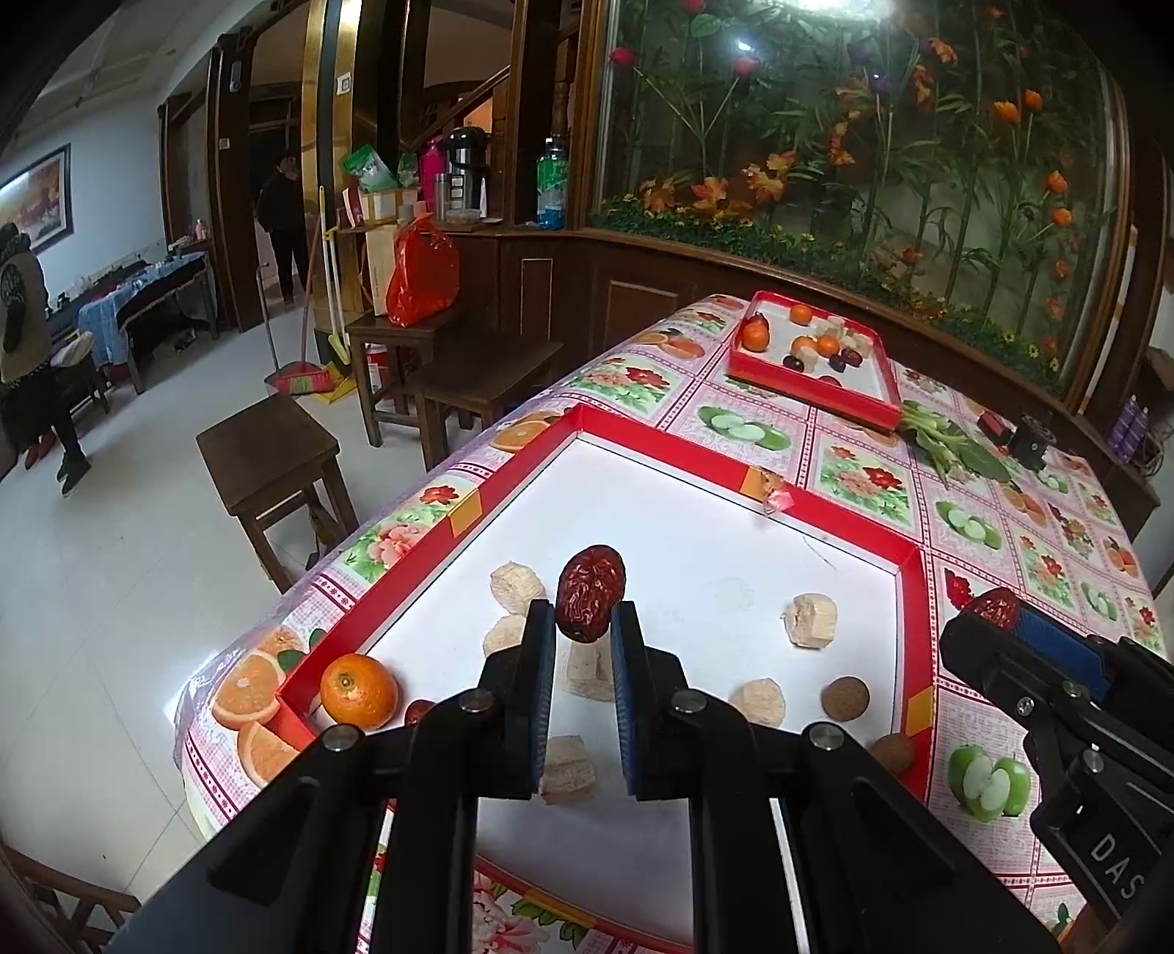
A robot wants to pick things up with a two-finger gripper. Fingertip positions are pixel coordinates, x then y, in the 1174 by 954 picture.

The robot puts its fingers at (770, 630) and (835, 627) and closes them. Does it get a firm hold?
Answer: Yes

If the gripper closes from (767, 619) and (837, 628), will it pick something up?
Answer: Yes

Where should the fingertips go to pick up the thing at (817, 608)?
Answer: [[751, 633], [851, 630]]

